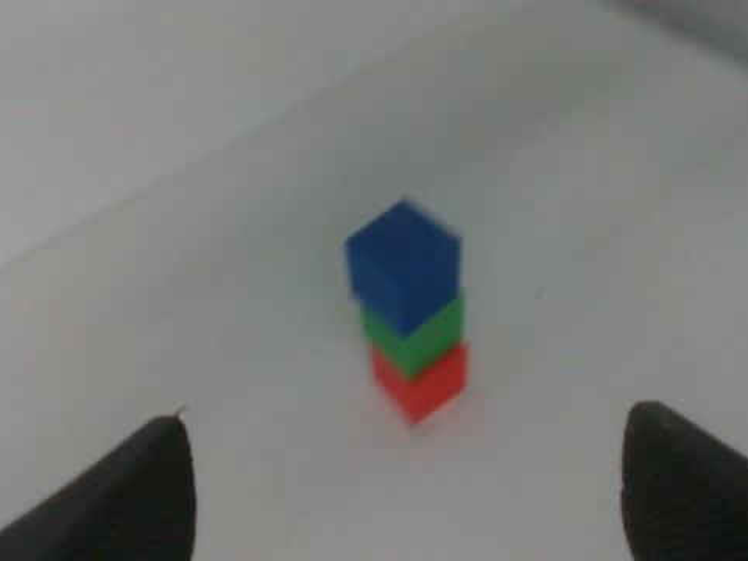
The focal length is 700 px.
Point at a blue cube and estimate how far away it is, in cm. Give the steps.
Position in the image: (404, 251)
Opposite edges: (372, 223), (440, 309)
Size in pixels = √((440 − 372)² + (309 − 223)²) = 110 px
Physical size ≈ 6.8 cm
Distance = focal length × physical size / size in pixels = 700 × 6.8 / 110 = 43.3 cm
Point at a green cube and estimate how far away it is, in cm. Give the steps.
Position in the image: (413, 351)
Opposite edges: (374, 344), (461, 333)
Size in pixels = √((461 − 374)² + (344 − 333)²) = 88 px
Physical size ≈ 5.8 cm
Distance = focal length × physical size / size in pixels = 700 × 5.8 / 88 = 46.1 cm
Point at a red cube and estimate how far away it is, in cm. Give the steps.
Position in the image: (421, 395)
Opposite edges: (381, 385), (465, 383)
Size in pixels = √((465 − 381)² + (385 − 383)²) = 84 px
Physical size ≈ 6.0 cm
Distance = focal length × physical size / size in pixels = 700 × 6.0 / 84 = 50.0 cm
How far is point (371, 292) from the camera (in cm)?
42.8
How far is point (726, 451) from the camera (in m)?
0.097
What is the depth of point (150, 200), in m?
0.670
